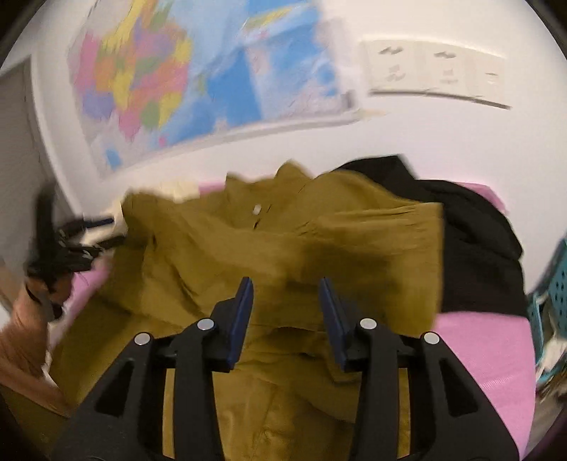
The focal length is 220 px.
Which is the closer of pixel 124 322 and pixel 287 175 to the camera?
pixel 124 322

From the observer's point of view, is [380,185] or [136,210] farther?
[136,210]

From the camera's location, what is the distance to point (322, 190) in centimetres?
27.5

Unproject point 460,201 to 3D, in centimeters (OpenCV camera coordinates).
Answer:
(23.4, -3.7, 22.1)

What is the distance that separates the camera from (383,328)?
2.86 inches

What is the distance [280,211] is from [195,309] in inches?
7.05

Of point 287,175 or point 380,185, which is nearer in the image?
point 380,185

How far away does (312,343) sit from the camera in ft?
0.565

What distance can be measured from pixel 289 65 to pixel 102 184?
2.774 ft

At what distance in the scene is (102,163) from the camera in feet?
1.838

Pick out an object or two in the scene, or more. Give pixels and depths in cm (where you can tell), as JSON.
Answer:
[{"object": "wall map", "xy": [198, 78], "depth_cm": 30.1}, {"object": "black garment", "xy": [471, 234], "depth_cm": 18.5}, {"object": "teal perforated basket", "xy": [553, 294]}, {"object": "pale button", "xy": [256, 210], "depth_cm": 35.2}]

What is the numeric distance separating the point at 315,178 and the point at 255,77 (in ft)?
0.620

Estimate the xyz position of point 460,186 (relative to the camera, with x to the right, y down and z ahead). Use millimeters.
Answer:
(268, -66, 249)

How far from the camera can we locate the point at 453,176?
0.264m

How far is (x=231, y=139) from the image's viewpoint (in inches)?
14.38

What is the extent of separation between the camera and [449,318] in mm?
156

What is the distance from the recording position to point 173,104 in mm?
348

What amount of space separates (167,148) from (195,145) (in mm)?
92
